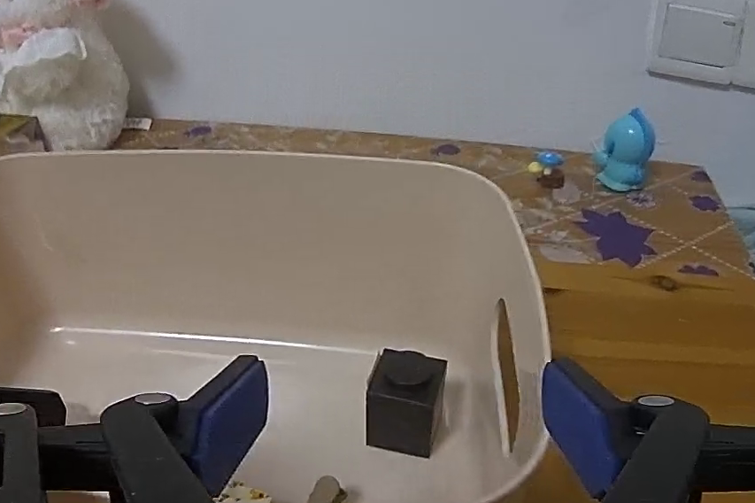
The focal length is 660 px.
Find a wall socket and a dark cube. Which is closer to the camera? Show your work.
Wall socket: at (711, 36), depth ≈ 55.0 cm
Dark cube: at (406, 380), depth ≈ 28.9 cm
Comparison: 28.9 < 55.0
Closer to the camera: dark cube
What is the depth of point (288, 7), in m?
0.589
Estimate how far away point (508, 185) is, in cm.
55.3
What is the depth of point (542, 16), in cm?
56.7
